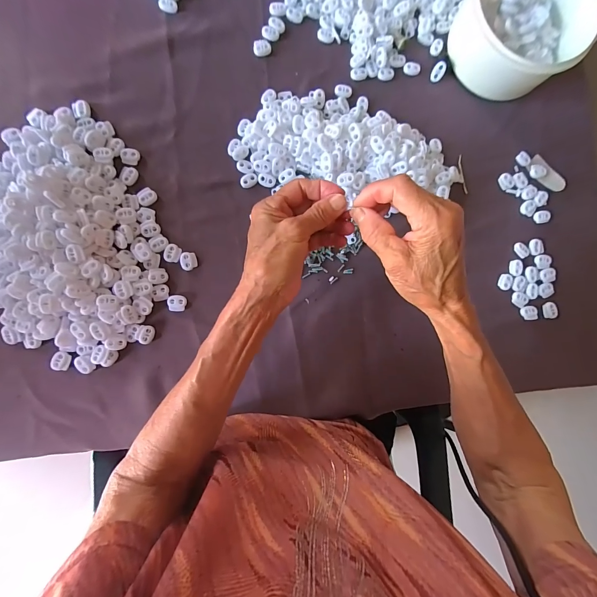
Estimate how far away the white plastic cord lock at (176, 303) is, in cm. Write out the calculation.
Endpoints: (166, 303), (187, 303)
True span ≈ 2.5 cm
Span in pixels = 187 - 166 = 21 px
Focal length ≈ 310 px
Depth = focal length · true span / span in pixels = 310 · 2.5 / 21 = 36.9 cm
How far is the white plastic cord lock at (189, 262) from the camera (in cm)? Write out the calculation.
Endpoints: (188, 252), (188, 271)
True span ≈ 2.4 cm
Span in pixels = 271 - 252 = 19 px
Depth = focal length · true span / span in pixels = 310 · 2.4 / 19 = 39.2 cm
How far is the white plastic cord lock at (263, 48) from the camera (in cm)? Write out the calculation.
Endpoints: (252, 48), (271, 48)
True span ≈ 2.5 cm
Span in pixels = 271 - 252 = 19 px
Depth = focal length · true span / span in pixels = 310 · 2.5 / 19 = 40.8 cm
